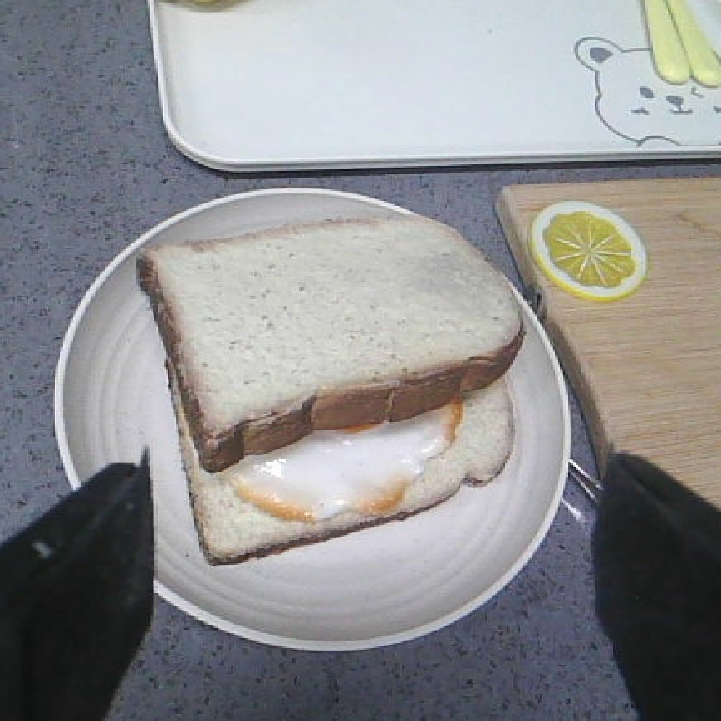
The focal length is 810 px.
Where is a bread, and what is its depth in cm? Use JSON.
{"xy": [316, 324], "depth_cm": 30.3}
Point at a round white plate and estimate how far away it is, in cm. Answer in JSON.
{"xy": [379, 585], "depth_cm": 29.6}
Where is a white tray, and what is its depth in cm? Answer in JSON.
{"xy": [346, 62], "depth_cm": 46.3}
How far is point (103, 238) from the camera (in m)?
0.366
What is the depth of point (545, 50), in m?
0.504
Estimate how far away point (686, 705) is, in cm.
8.7
